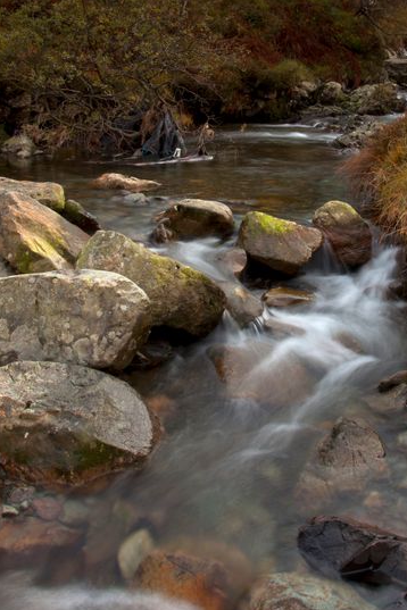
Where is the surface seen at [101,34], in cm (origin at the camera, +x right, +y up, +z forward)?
(-224, 586, 1325)

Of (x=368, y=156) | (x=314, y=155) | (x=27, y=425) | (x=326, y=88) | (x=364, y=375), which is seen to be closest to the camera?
(x=27, y=425)

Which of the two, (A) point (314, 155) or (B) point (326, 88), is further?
(B) point (326, 88)

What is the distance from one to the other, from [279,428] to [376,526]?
1.21 metres

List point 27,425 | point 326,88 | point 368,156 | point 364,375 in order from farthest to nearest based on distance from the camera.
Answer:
1. point 326,88
2. point 368,156
3. point 364,375
4. point 27,425

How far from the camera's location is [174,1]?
14.8 m

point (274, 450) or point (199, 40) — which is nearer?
point (274, 450)

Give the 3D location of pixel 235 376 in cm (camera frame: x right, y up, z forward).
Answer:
(27, -54, 511)

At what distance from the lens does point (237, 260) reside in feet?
21.8

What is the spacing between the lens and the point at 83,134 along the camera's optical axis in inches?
537

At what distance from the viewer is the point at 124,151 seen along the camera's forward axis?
13.2 m

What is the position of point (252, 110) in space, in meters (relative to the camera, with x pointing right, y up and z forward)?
(1.34, 5.37, 16.84)

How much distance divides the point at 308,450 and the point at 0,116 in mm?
11951

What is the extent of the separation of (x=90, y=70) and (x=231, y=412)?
1077cm

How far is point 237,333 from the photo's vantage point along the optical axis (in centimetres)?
554

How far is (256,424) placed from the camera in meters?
4.74

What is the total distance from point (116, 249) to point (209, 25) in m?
15.5

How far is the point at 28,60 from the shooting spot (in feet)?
42.7

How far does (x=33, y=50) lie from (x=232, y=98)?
18.0 ft

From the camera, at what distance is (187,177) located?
10.9 metres

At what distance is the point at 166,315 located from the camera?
204 inches

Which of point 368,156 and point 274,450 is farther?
point 368,156

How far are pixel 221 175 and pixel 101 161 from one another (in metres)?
2.82
